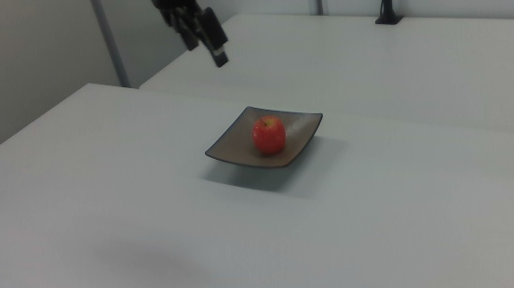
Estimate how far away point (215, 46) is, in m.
0.831
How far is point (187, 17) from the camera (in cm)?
83.6
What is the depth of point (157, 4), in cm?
81.8
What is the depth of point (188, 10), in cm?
82.3
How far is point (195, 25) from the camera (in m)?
0.846
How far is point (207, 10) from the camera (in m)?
0.810
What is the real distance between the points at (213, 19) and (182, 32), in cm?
12.4
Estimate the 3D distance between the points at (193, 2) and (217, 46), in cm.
7.3
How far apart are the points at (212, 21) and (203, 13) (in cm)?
1.9
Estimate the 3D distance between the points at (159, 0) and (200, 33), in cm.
7.7
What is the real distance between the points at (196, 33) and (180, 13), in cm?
4.0
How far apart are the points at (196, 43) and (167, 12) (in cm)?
7.1
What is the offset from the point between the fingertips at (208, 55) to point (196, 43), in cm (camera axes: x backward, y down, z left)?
-2.8, -2.4, 2.3
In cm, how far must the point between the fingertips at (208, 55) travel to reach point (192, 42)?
4.5
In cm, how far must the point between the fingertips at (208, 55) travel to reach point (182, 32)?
5.6
